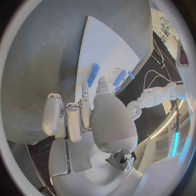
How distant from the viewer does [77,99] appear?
0.565 ft

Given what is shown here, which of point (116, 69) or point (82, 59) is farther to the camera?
point (116, 69)

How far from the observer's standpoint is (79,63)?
87 mm

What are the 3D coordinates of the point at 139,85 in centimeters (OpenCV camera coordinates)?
(59.7, -13.9, 61.1)

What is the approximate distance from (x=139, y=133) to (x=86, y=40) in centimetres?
136.2

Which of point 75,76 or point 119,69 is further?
point 119,69

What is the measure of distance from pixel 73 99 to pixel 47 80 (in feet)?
0.328

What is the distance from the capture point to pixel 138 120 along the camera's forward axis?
34.63 inches

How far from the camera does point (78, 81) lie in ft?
0.388

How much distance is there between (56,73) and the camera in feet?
0.248

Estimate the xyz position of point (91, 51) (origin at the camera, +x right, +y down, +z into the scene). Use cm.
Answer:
(-0.8, -6.2, 8.1)

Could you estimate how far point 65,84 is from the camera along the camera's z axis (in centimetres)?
10.4

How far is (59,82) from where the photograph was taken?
0.303 ft

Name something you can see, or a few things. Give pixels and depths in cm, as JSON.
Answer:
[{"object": "pin", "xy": [93, 74], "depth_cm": 11.0}]

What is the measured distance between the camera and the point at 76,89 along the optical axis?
0.432ft

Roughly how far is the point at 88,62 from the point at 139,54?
283 mm

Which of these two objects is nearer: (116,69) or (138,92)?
(116,69)

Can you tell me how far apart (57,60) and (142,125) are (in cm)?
131.9
